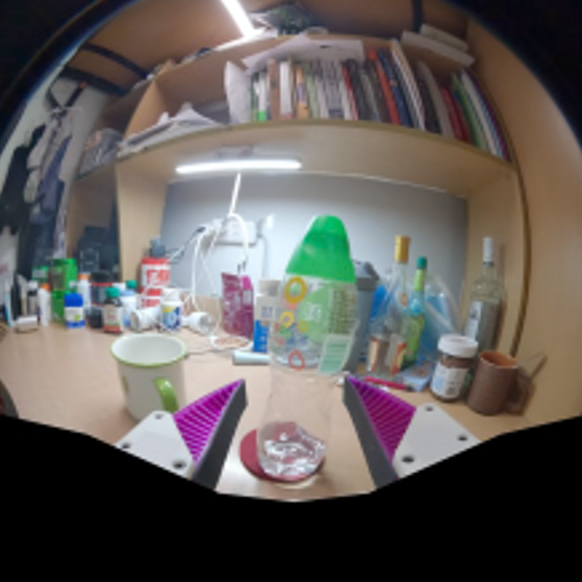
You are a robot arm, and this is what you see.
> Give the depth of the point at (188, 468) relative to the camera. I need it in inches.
About 2.3 in.
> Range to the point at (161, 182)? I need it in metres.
About 0.642 m.
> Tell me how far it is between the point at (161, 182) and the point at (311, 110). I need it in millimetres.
About 558 mm.
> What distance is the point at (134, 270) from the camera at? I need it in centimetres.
About 62.2 cm.
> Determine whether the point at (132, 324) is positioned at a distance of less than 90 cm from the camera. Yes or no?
Yes.
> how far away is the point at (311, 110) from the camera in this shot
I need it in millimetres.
About 357 mm.
